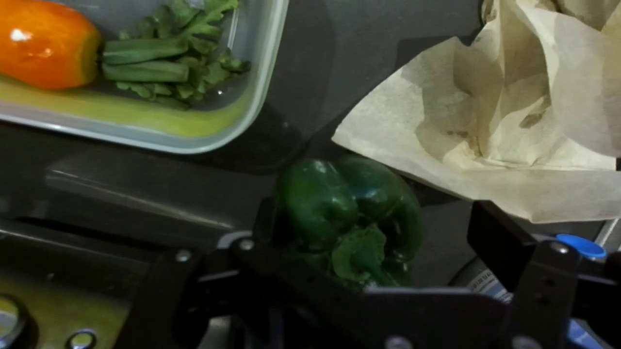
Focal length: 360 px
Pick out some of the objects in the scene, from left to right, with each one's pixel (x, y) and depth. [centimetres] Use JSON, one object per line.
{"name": "orange carrot", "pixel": [45, 44], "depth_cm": 15.5}
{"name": "clear plastic container", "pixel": [253, 33], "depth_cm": 19.5}
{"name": "bottle with blue cap", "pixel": [475, 276], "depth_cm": 25.7}
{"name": "crumpled brown paper", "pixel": [516, 118], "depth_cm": 21.8}

